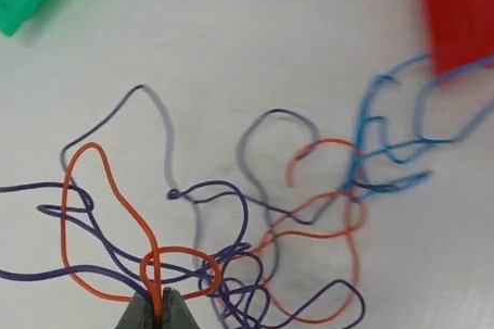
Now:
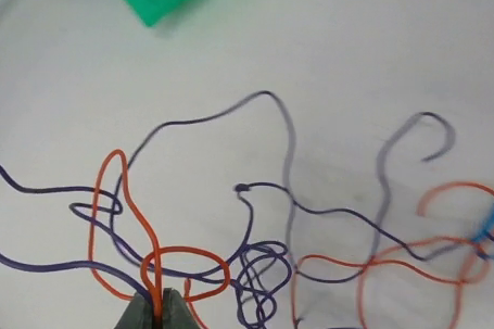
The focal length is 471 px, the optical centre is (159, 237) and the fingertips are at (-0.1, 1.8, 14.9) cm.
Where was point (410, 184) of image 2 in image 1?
[275, 157]
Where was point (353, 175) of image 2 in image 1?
[227, 159]
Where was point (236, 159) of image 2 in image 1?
[129, 161]
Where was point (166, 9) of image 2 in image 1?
[23, 16]
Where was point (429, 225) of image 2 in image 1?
[303, 189]
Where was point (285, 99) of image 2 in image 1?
[156, 91]
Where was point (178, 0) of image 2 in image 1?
[36, 5]
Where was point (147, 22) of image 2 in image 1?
[6, 31]
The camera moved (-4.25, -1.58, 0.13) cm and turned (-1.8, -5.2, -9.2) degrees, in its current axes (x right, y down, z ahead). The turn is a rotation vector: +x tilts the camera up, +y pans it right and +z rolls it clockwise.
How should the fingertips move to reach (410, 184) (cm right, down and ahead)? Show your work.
In image 1: (275, 157)
Lens distortion: small
Corrected for the turn = (275, 157) rotated by (1.8, 5.2, 9.2) degrees = (335, 163)
Parallax in x = 335 - 410 = -75 px
Pixels from centre = 335 - 159 = 176 px
Depth = (focal length · move right - pixels from centre · move ahead) / parallax = (471 · (-4.25) - 176 · 0.13) / (-75) = (-2001.75 - 22.88) / (-75) = -2024.63 / (-75) = 27.0 cm
Right of the camera ≈ 14.6 cm
Down from the camera ≈ -3.0 cm
Offset = (right, down, depth) - fingertips = (14.6, -3.0, 27.0) - (-0.1, 1.8, 14.9) = (14.7, -4.8, 12.1) cm
Would closing now pinch that exact spot? no
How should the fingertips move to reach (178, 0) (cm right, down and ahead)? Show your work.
In image 1: (36, 5)
Lens distortion: small
Corrected for the turn = (36, 5) rotated by (1.8, 5.2, 9.2) degrees = (118, -23)
Parallax in x = 118 - 178 = -60 px
Pixels from centre = 118 - 159 = -41 px
Depth = (focal length · move right - pixels from centre · move ahead) / parallax = (471 · (-4.25) - (-41) · 0.13) / (-60) = (-2001.75 - (-5.33)) / (-60) = -1996.42 / (-60) = 33.3 cm
Right of the camera = (x - centre x) · depth / focal length = (178 - 159) · 33.3 / 471 = 1.3 cm
Down from the camera = (y - centre y) · depth / focal length = (0 - 237) · 33.3 / 471 = -16.8 cm
Offset = (right, down, depth) - fingertips = (1.3, -16.8, 33.3) - (-0.1, 1.8, 14.9) = (1.4, -18.6, 18.4) cm
Would closing now pinch that exact spot? no
